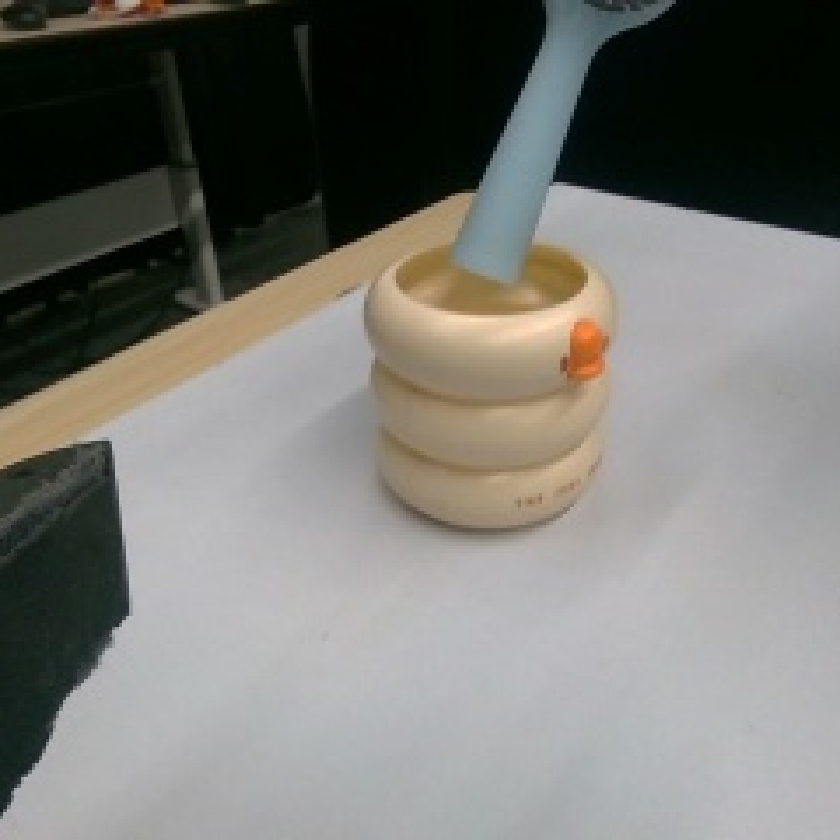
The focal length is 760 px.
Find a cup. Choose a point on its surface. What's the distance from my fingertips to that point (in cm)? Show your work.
Where the fingertips would meet: pixel (491, 470), depth ≈ 11.4 cm
Cup: pixel (491, 365), depth ≈ 27.7 cm
Forward = object depth - fingertip depth = 27.7 - 11.4 = 16.3 cm
Right of the fingertips ≈ 1.4 cm
Down from the fingertips ≈ -2.7 cm
Straight-line distance = √(forward² + right² + down²) = √(16.3² + 1.4² + (-2.7)²) = 16.6 cm
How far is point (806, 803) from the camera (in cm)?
22.8
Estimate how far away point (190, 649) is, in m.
0.282
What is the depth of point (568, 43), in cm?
28.5
